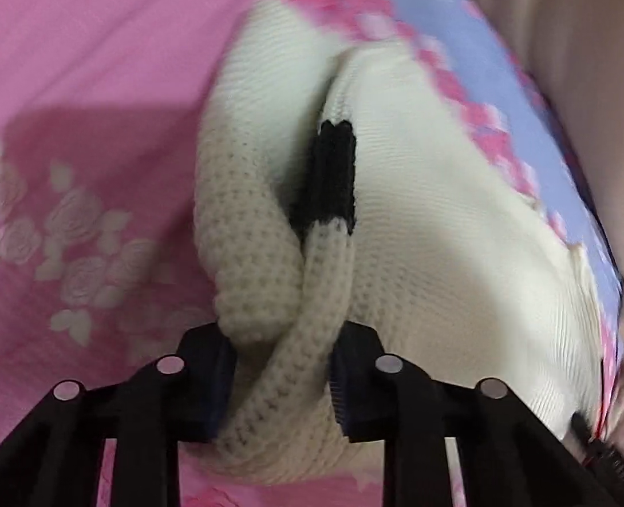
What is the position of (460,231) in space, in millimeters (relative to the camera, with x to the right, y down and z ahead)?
(98, -12, 216)

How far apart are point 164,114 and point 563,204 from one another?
0.504 metres

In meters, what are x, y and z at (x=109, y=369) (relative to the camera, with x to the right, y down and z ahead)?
(-0.078, 0.049, 0.117)

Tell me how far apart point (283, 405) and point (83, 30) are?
0.182m

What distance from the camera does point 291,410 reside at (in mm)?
92

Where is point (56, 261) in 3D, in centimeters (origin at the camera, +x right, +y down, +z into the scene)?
(-9.8, 0.6, 11.0)

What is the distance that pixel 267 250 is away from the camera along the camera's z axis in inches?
4.09

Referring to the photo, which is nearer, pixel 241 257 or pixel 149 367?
pixel 149 367

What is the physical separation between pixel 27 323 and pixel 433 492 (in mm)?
139

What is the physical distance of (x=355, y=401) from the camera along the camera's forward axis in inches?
2.96

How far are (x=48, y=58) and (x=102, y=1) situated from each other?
1.79 inches

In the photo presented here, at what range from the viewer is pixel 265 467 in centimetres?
9.2

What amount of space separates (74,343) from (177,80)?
0.413ft

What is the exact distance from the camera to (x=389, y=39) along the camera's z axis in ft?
0.768

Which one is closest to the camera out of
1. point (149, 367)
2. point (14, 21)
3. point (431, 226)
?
point (149, 367)

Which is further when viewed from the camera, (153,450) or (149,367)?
(149,367)

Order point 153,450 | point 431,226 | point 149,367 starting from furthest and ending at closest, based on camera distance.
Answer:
point 431,226 → point 149,367 → point 153,450

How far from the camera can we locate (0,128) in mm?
97

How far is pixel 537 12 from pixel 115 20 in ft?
1.683

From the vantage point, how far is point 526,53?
0.406m

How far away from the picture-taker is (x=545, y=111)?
16.99 inches

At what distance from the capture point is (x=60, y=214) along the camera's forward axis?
0.366ft

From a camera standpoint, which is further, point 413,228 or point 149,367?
point 413,228
